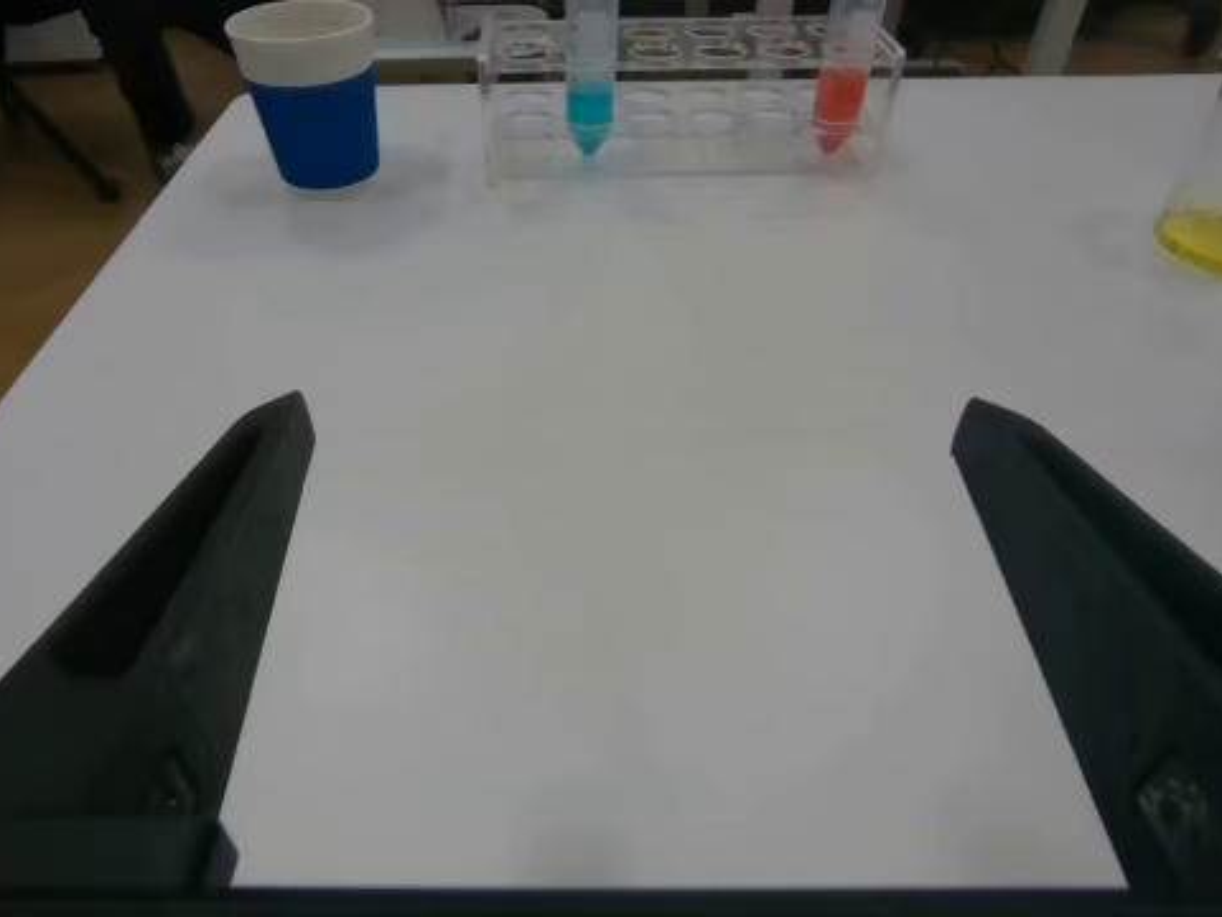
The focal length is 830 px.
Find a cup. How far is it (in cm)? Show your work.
Position in the image: (304, 39)
Edge pixels: (253, 100), (375, 95)
Apparent size = √((375 - 253)² + (100 - 95)²) = 122 px
Actual size ≈ 6.6 cm
Distance = focal length × actual size / apparent size = 830 × 6.6 / 122 = 44.9 cm
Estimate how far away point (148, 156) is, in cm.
214.6
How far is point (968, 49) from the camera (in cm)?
285.9
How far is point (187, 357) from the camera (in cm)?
37.9
